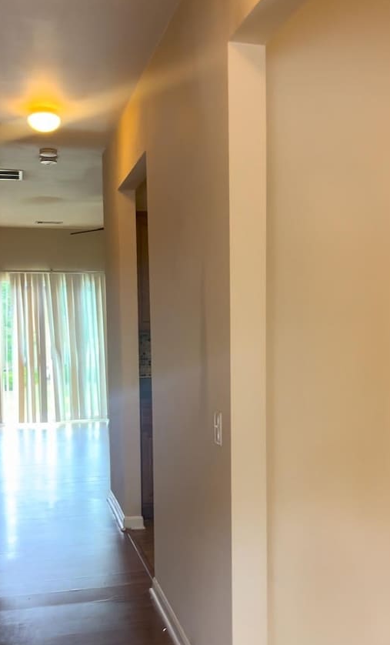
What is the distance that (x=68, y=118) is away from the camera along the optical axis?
3816 millimetres

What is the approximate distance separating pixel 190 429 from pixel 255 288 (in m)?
0.77

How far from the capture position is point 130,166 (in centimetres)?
363

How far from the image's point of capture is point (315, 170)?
2247mm

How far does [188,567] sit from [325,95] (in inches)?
75.4

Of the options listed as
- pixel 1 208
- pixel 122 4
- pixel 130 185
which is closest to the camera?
pixel 122 4

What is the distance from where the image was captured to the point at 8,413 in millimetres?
8552

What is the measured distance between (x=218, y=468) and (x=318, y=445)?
419 millimetres

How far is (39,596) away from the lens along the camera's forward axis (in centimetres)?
321

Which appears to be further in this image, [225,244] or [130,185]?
[130,185]

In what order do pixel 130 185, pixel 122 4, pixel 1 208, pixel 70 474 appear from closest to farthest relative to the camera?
1. pixel 122 4
2. pixel 130 185
3. pixel 70 474
4. pixel 1 208

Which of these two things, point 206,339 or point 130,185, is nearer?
point 206,339

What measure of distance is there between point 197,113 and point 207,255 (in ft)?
1.75

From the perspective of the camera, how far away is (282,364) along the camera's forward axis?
2.24 m

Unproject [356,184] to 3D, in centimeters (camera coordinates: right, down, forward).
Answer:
(59, -51, 228)

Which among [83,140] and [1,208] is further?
[1,208]

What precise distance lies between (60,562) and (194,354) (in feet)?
6.62

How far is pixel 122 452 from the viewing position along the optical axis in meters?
4.34

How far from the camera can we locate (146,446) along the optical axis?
4.37 m

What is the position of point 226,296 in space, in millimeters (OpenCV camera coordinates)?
(100, -81, 1972)

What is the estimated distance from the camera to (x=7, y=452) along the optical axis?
6924 millimetres

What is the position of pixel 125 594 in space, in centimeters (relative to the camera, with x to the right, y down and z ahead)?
(-36, 143, 322)

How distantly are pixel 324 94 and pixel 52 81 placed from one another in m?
1.60
